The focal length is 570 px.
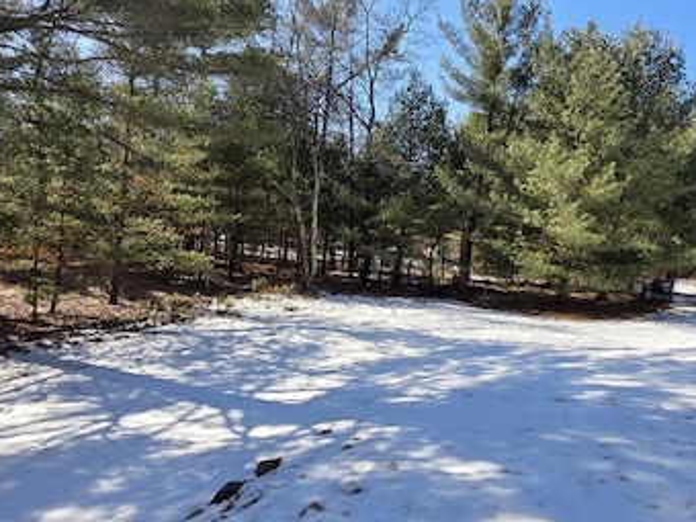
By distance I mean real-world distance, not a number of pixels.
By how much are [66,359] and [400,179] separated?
13.0m

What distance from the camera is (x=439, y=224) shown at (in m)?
19.2

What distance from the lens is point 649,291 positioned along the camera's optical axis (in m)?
21.9

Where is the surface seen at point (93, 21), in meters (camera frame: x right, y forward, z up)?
(-3.39, 8.13, 3.24)

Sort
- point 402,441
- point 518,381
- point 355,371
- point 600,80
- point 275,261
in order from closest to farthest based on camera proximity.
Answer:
point 402,441
point 518,381
point 355,371
point 600,80
point 275,261

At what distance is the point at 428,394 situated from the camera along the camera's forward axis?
6.38 meters

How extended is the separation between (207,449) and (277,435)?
0.66 metres

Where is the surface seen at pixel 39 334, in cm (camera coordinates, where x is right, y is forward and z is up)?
(-502, 1004, -121)

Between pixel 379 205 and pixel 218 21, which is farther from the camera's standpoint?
pixel 379 205

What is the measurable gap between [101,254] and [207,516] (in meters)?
8.85

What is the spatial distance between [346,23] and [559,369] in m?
13.8

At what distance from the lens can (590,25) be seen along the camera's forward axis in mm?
18912

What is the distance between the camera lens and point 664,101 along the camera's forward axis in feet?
55.6

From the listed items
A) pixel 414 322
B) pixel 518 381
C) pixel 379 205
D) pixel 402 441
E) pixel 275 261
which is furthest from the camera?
pixel 275 261

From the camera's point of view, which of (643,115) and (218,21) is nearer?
(218,21)

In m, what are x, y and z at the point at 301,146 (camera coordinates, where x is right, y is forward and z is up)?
(-1.42, 19.18, 3.81)

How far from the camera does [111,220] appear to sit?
12.0 metres

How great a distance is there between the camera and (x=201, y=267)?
1242 centimetres

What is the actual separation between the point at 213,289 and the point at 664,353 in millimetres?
12654

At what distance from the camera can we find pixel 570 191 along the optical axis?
14.4m

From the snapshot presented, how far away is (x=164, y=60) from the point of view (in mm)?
8608

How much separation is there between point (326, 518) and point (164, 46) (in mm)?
7171

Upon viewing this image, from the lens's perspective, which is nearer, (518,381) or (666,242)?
(518,381)
